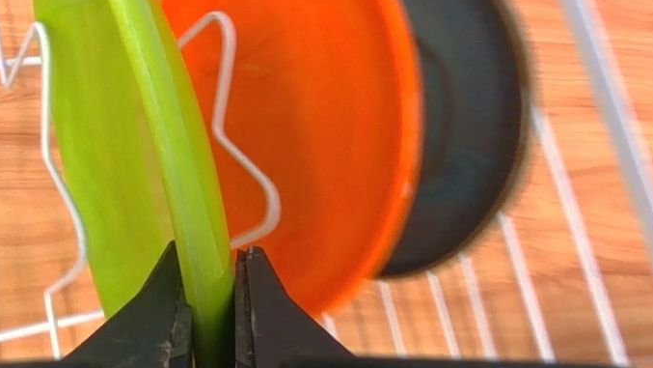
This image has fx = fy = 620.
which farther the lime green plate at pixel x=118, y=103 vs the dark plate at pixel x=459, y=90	the dark plate
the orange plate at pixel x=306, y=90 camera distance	21.0 cm
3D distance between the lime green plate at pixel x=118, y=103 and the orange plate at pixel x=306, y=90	6.5 cm
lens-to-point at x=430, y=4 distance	24.3 cm
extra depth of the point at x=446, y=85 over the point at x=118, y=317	14.5 cm
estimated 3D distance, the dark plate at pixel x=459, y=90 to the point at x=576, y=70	23.2 cm
